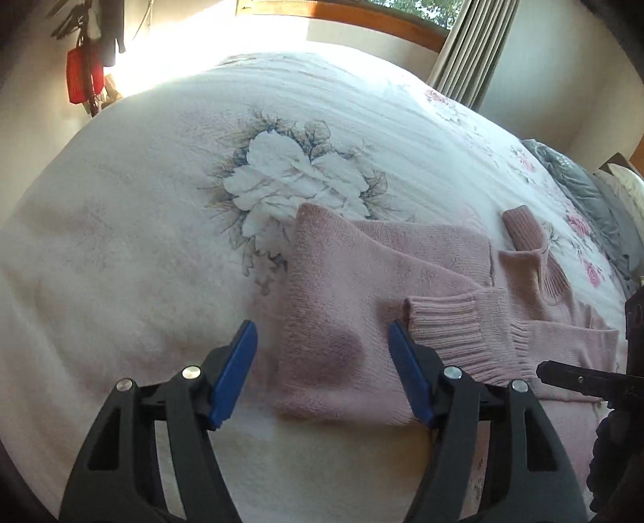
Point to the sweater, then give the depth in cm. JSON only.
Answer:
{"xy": [362, 306], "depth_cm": 15.2}

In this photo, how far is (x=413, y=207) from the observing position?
9.09 inches

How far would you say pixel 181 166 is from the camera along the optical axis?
7.19 inches

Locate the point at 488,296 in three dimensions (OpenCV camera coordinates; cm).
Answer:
(14.0, 2.7, 17.6)

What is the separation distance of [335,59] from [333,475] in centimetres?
83.4

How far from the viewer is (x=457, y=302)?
165 mm

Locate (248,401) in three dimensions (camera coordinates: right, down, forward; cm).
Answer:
(-4.2, 7.7, 11.9)

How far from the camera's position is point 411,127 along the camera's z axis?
35.0 cm

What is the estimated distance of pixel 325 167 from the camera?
225mm

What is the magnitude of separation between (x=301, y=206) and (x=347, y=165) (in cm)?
9.8

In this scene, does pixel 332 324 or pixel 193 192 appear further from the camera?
pixel 193 192

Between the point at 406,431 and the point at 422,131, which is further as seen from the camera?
the point at 422,131

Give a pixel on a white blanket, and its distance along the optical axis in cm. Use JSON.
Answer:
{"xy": [161, 241], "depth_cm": 14.8}

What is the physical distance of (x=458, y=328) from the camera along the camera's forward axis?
15.6 centimetres

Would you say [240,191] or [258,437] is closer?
[258,437]

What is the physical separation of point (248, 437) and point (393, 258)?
15.3 cm

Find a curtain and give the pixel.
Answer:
(467, 52)

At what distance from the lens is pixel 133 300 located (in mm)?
124

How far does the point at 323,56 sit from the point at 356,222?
0.648m

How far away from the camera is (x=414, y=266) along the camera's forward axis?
0.585ft
